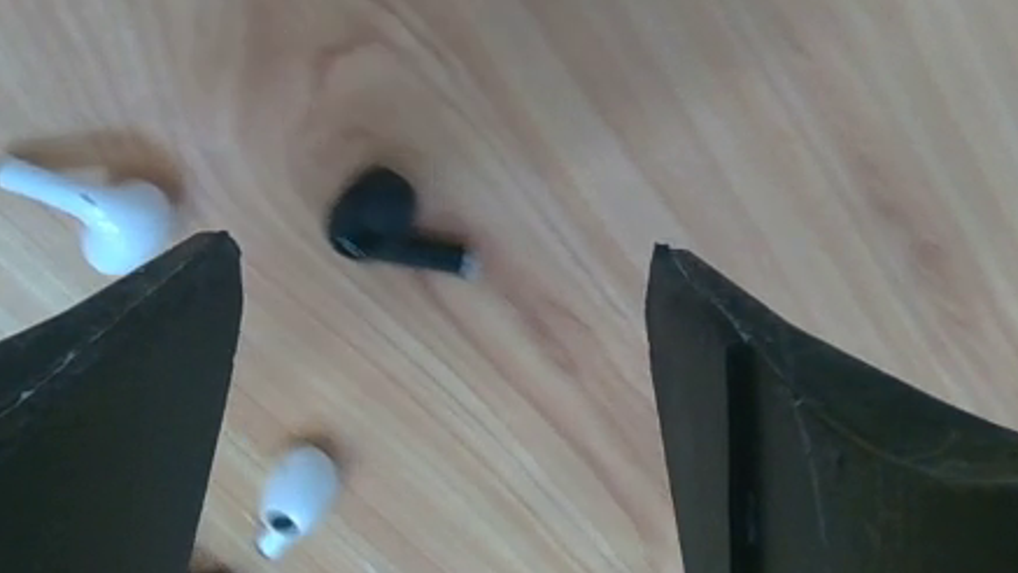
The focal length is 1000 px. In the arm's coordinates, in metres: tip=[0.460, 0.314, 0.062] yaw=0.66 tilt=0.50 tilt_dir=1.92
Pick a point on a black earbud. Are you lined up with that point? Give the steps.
Black earbud: pixel (369, 227)
Going straight down, the gripper lands at: (412, 143)
Error right in the picture ≈ -0.009 m
Error up in the picture ≈ -0.012 m
Picture right, in the arm's axes = (cos(yaw), sin(yaw)) = (cos(0.66), sin(0.66)) = (0.790, 0.613)
Picture up, in the arm's axes = (-sin(yaw), cos(yaw)) = (-0.613, 0.790)
Move = error right * picture right + error up * picture up = -0.009 * (0.790, 0.613) + (-0.012) * (-0.613, 0.790) = (0.000, -0.015) m
Target = tip + move = (0.460, 0.314) + (0.000, -0.015) = (0.460, 0.299) m
Length of the move = sqrt(0.000^2 + (-0.015)^2) = 0.015 m
Lined up (within 0.02 m)? 0.015 < 0.02, so yes
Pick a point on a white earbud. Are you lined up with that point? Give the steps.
White earbud: pixel (301, 487)
Going straight down, the gripper lands at: (412, 143)
Error right in the picture ≈ -0.027 m
Error up in the picture ≈ -0.070 m
Picture right, in the arm's axes = (cos(yaw), sin(yaw)) = (cos(0.66), sin(0.66)) = (0.790, 0.613)
Picture up, in the arm's axes = (-sin(yaw), cos(yaw)) = (-0.613, 0.790)
Move = error right * picture right + error up * picture up = -0.027 * (0.790, 0.613) + (-0.070) * (-0.613, 0.790) = (0.022, -0.072) m
Target = tip + move = (0.460, 0.314) + (0.022, -0.072) = (0.482, 0.242) m
Length of the move = sqrt(0.022^2 + (-0.072)^2) = 0.075 m
Lined up (within 0.02 m)? 0.075 >= 0.02, so no
